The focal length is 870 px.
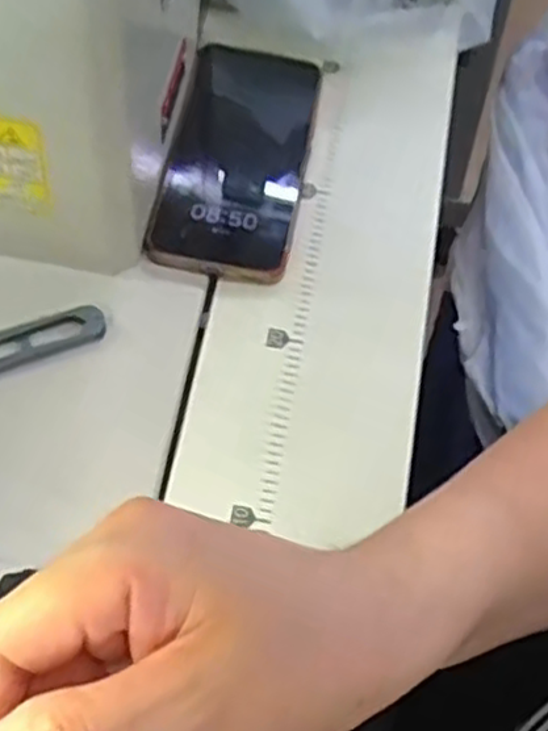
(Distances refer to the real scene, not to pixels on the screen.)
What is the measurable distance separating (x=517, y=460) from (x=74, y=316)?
0.24m

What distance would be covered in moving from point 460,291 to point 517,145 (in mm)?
146

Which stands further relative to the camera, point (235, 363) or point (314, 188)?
point (314, 188)

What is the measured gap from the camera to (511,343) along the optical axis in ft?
2.08

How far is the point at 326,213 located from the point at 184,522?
1.033ft

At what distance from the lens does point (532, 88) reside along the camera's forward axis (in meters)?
0.79

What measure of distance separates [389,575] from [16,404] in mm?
245

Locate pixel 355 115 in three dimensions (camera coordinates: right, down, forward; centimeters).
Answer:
(4.7, -14.4, 51.5)

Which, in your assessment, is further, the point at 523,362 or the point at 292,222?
the point at 523,362

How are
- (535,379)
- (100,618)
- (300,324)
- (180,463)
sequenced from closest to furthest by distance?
(100,618)
(180,463)
(300,324)
(535,379)

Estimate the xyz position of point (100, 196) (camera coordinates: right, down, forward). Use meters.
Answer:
(-0.080, -0.077, 0.407)

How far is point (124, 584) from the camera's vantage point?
0.649ft

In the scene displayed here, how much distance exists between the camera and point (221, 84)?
0.64 meters

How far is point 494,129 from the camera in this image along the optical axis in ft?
2.39

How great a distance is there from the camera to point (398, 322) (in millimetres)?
494

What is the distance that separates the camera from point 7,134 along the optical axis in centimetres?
37.7

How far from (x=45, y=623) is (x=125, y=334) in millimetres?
264

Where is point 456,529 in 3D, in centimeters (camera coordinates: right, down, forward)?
(5.4, 4.8, 25.4)

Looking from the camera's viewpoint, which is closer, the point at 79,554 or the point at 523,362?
the point at 79,554

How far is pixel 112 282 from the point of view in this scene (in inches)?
18.15

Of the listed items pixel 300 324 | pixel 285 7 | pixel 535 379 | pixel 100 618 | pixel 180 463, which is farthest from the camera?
pixel 535 379

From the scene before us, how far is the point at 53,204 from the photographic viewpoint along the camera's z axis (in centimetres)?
41.5

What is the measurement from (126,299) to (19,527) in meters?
0.13
